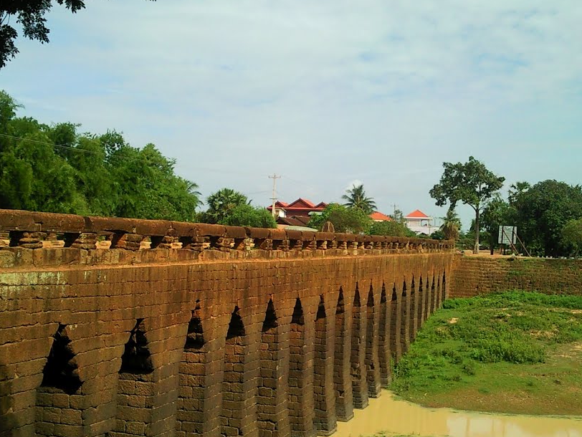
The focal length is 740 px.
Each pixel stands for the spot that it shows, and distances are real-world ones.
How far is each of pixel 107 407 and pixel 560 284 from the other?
30141 mm

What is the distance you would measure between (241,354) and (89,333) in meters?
4.02

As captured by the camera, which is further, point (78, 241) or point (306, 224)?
point (306, 224)

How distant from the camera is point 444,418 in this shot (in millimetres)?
16752

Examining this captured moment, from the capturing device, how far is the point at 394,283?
2101 centimetres

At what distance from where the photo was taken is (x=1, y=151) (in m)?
26.9

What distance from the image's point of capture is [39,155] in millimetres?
28070

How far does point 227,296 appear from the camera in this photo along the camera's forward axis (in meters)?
10.4

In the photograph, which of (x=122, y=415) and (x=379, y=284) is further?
(x=379, y=284)

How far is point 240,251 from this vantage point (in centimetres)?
1108

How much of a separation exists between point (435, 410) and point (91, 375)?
465 inches

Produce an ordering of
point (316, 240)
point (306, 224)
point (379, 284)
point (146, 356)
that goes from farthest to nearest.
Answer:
point (306, 224) > point (379, 284) > point (316, 240) > point (146, 356)

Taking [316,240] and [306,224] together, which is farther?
[306,224]

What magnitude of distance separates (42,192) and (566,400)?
19593 mm

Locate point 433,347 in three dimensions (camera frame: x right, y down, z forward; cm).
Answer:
(448, 405, 2337)

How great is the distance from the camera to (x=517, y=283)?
115 feet

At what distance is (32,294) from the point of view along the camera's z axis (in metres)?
6.43

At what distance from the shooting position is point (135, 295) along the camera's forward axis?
8.03m

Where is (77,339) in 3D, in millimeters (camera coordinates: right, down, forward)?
(-2062, 1168, 7092)

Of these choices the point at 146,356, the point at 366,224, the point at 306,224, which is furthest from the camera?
the point at 306,224

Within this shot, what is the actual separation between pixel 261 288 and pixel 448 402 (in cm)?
834

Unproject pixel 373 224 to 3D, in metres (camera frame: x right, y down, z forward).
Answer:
(7.33, 0.55, 65.90)

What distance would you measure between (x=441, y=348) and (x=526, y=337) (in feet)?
8.82
